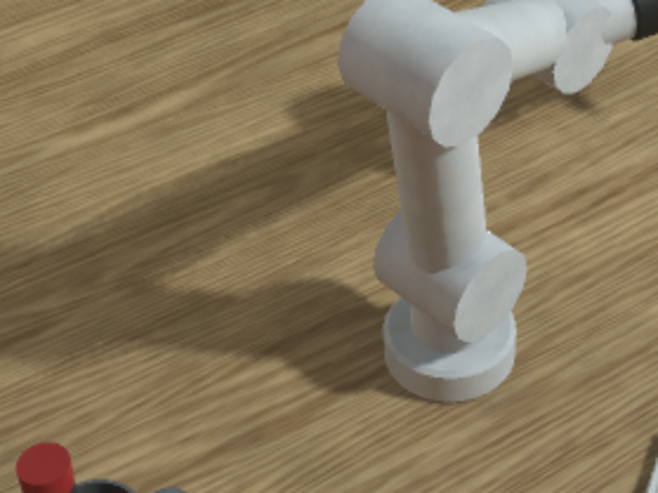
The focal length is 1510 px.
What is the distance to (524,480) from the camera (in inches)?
44.43

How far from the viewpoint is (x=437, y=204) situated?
1.059 m

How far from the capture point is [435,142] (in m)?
1.013

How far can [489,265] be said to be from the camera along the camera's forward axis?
3.628ft

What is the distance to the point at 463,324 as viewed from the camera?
44.19 inches

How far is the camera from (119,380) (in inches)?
48.07

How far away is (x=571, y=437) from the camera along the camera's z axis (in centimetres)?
115.4
